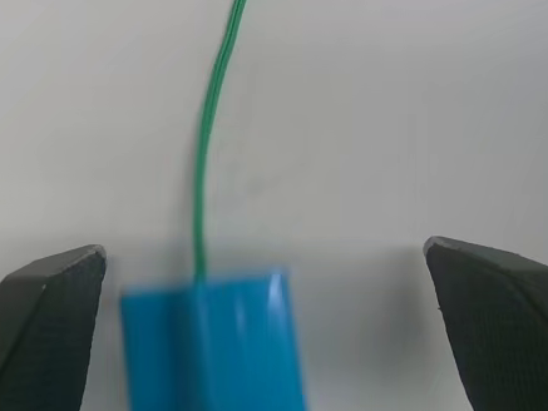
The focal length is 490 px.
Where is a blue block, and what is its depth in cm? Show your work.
Pixel: (215, 384)
Endpoints: (128, 382), (298, 357)
Size in the image = sqrt((298 - 128)^2 + (382 - 357)^2) = 172 px
Physical size: about 3.2 cm
Depth = focal length * physical size / size in the image = 490 * 3.2 / 172 = 9.1 cm
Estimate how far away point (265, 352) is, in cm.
8.8
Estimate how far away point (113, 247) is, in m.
0.109
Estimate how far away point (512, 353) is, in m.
0.072
